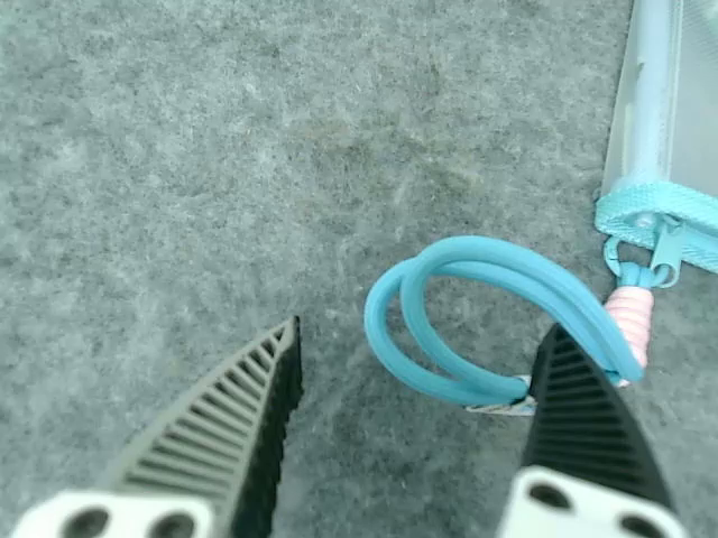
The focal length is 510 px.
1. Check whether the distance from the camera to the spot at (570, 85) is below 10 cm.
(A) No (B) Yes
(A)
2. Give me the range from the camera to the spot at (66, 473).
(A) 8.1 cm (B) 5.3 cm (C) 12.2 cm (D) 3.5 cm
(C)
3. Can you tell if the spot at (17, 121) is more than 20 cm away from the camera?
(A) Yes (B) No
(B)
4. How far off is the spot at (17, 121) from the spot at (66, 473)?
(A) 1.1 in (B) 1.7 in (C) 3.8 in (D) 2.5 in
(C)
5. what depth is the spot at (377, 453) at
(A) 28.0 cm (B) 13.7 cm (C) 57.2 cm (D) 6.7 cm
(B)
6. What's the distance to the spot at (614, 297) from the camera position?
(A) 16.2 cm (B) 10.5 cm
(A)
